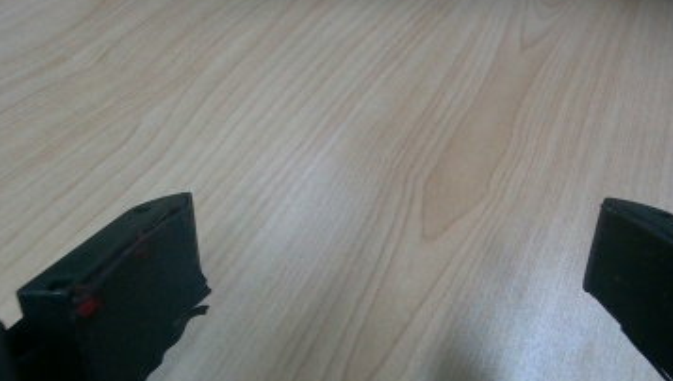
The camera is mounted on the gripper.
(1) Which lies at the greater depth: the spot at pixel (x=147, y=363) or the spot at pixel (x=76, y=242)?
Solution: spot at pixel (x=76, y=242)
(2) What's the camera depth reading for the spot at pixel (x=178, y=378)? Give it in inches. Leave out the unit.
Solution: 4.6
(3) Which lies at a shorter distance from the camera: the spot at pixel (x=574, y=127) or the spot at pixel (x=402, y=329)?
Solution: spot at pixel (x=402, y=329)
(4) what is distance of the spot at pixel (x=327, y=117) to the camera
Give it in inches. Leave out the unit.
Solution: 7.0
